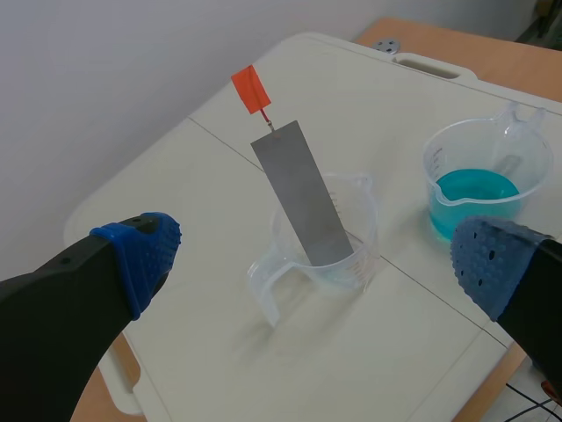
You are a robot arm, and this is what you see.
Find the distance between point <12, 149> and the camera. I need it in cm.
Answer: 57
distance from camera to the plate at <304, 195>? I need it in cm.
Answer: 30
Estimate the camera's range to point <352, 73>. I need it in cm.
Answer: 53
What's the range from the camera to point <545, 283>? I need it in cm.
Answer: 7
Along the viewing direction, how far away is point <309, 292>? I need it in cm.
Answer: 35
